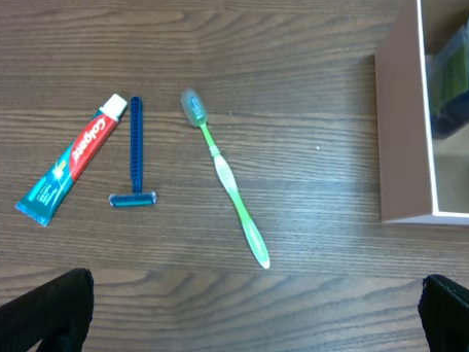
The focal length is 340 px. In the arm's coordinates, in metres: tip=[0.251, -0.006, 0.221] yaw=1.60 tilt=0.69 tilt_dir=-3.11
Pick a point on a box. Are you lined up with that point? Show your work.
Box: at (460, 180)
Spot straight below the gripper: (257, 259)
Offset right in the picture ≈ 0.202 m
Offset up in the picture ≈ 0.078 m
Picture right, in the arm's axes = (cos(yaw), sin(yaw)) = (cos(1.60), sin(1.60)) = (-0.029, 1.000)
Picture up, in the arm's axes = (-sin(yaw), cos(yaw)) = (-1.000, -0.029)
Move = offset right · picture right + offset up · picture up = 0.202 · (-0.029, 1.000) + 0.078 · (-1.000, -0.029) = (-0.084, 0.200) m
New position = tip + move = (0.251, -0.006) + (-0.084, 0.200) = (0.167, 0.194) m
Distance to move = √((-0.084)² + 0.200²) = 0.217 m
Lined up (within 0.02 m)? 0.217 ≥ 0.02, so no
